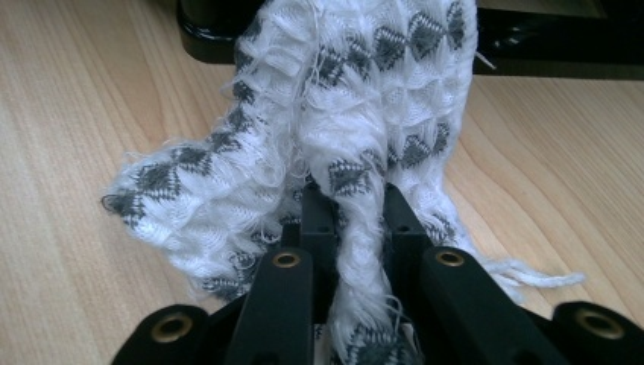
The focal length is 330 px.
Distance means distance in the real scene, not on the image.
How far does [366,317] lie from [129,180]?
6.2 cm

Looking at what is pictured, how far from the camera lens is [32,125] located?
0.362 feet

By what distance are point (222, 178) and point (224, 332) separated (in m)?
0.036

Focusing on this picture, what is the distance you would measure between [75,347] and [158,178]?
5.7 cm

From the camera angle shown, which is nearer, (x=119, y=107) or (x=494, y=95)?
(x=119, y=107)

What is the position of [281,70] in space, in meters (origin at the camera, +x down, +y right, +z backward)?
(-0.028, -0.010, -0.082)

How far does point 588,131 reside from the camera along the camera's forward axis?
0.156 metres

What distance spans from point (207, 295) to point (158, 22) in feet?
0.371

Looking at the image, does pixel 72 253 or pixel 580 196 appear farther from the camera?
pixel 580 196

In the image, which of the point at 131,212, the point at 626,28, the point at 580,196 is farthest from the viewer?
the point at 626,28

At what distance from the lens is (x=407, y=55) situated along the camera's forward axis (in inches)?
3.39

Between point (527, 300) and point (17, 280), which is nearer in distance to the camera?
point (17, 280)

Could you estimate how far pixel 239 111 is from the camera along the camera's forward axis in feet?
0.280

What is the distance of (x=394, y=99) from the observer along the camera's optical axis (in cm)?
8.9

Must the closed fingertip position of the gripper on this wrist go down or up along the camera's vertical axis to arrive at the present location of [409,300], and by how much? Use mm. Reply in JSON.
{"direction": "down", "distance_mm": 21}

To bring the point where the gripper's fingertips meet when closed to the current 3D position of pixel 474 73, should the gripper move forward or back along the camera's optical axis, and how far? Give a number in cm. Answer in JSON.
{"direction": "forward", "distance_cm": 4.4}

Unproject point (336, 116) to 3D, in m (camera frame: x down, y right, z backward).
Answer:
(-0.016, 0.004, -0.083)

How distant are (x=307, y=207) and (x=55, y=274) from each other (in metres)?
0.078

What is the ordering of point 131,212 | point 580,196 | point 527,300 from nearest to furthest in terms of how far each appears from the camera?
point 131,212 → point 527,300 → point 580,196

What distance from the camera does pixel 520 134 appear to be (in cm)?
14.8

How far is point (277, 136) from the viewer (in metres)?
0.087

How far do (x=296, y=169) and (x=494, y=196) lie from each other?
9.0cm

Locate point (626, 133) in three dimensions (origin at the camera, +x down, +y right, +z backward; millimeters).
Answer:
(-24, 149, -160)

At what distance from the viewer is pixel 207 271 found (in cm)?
8.2

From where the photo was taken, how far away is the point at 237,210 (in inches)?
3.36

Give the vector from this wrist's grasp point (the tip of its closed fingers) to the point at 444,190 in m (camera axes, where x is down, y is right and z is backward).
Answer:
(-0.004, 0.033, -0.001)

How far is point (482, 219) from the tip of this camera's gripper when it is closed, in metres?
0.057
